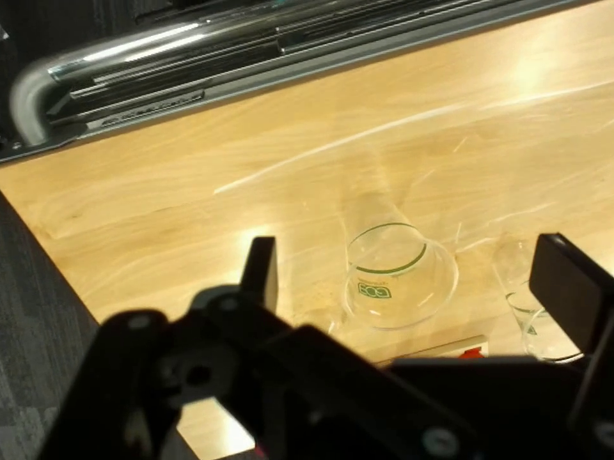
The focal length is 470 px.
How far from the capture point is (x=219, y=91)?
0.39 meters

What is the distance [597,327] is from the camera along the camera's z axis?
121 mm

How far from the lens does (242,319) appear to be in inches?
4.12

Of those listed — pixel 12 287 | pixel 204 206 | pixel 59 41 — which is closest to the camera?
pixel 204 206

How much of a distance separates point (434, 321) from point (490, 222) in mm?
136

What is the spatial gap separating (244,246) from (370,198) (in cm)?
13.0

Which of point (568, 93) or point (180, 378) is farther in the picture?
point (568, 93)

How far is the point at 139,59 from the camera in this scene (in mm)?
390

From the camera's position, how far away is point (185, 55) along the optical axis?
0.39 meters

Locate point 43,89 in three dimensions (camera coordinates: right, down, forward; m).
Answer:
(-0.213, -0.114, 0.396)

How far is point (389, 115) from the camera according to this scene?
399mm

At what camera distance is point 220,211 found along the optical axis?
0.44 metres

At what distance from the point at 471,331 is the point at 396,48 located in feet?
1.11

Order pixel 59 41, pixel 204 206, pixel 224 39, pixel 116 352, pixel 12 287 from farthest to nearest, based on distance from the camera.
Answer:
pixel 12 287 → pixel 59 41 → pixel 204 206 → pixel 224 39 → pixel 116 352

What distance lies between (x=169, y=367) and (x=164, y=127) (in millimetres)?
325

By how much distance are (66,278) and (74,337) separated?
129.1 centimetres

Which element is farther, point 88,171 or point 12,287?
point 12,287

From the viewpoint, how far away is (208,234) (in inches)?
17.65

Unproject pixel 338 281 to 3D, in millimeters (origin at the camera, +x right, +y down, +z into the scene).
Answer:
(33, 54, 489)

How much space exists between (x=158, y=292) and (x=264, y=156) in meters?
0.18

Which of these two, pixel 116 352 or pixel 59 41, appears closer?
pixel 116 352

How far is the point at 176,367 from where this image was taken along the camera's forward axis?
0.337 ft

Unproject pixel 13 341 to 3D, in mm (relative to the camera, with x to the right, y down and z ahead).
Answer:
(-952, 364, 1592)
